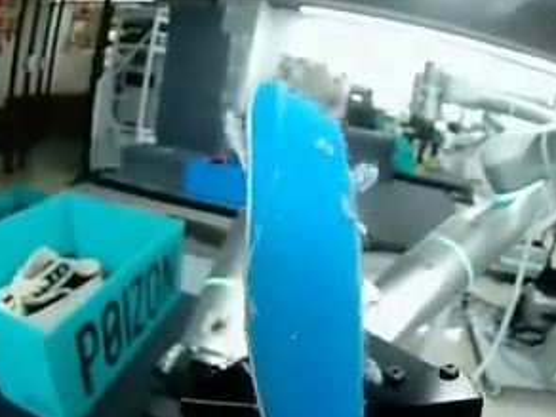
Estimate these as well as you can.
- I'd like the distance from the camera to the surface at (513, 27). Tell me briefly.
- From the viewpoint of this photo, the surface at (513, 27) is 3.6 metres away.
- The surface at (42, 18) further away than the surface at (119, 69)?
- no
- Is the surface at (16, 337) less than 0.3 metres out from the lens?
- no
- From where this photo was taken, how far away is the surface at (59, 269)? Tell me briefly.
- The z-distance from the camera to the surface at (59, 269) is 0.6 metres.
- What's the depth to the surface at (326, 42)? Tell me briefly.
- The surface at (326, 42) appears at a camera distance of 4.5 metres.
